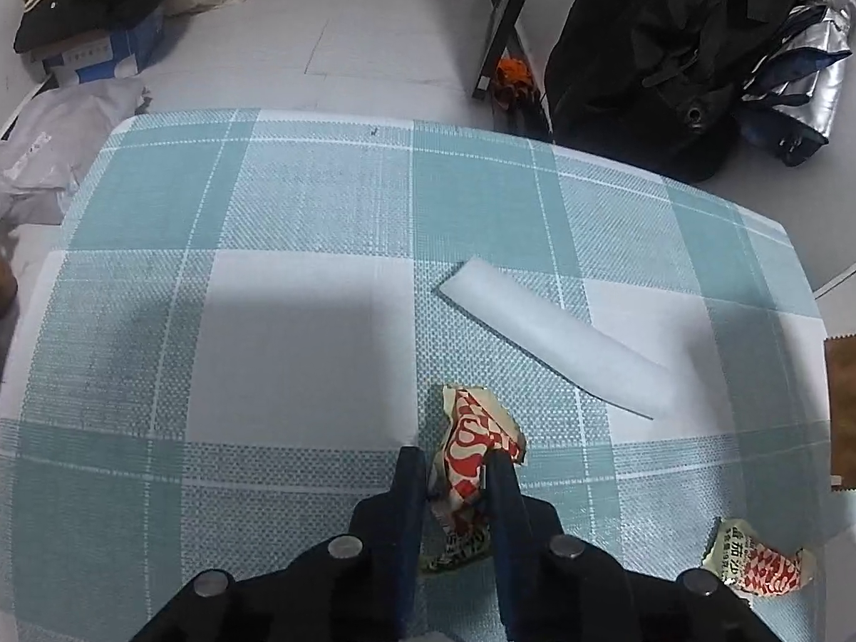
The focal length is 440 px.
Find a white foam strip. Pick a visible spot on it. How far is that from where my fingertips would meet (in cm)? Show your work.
Where the fingertips would meet: pixel (450, 470), depth ≈ 13.1 cm
White foam strip: pixel (552, 340), depth ≈ 15.4 cm
Ahead = object depth - fingertip depth = 15.4 - 13.1 = 2.3 cm
Right of the fingertips ≈ 3.7 cm
Down from the fingertips ≈ -4.1 cm
Straight-line distance = sqrt(ahead^2 + right^2 + down^2) = sqrt(2.3^2 + 3.7^2 + (-4.1)^2) = 6.0 cm
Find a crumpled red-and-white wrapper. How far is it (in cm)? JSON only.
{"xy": [473, 432], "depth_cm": 11.6}
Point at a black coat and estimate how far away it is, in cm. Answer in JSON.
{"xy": [688, 13], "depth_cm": 23.2}
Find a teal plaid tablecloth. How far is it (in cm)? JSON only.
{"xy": [238, 241], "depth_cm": 14.3}
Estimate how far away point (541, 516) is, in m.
0.089
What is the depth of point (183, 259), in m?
0.135
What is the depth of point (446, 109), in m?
0.853
